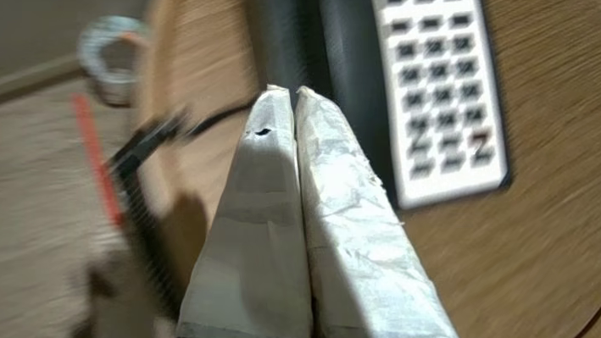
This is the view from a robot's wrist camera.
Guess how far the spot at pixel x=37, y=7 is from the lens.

About 58.5 cm.

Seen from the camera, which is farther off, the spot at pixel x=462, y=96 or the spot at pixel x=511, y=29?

The spot at pixel x=511, y=29.

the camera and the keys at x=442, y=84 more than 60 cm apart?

No.

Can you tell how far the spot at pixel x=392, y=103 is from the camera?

About 32.3 cm.

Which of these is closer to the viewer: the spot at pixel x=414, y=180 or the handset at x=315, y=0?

The handset at x=315, y=0.

